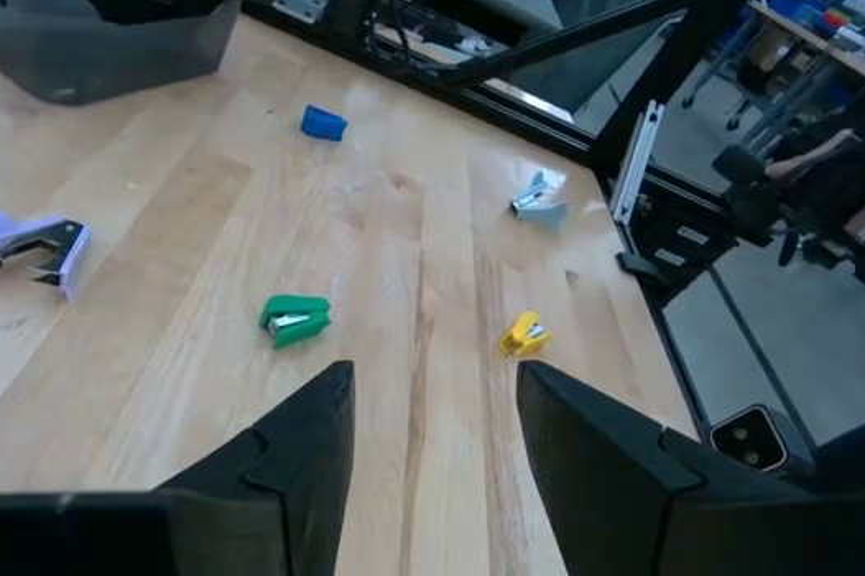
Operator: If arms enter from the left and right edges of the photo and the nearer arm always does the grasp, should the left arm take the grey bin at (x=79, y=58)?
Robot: yes
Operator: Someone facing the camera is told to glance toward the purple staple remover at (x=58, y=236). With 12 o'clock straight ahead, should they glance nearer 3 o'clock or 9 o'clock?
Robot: 3 o'clock
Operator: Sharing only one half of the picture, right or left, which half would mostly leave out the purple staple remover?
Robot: right
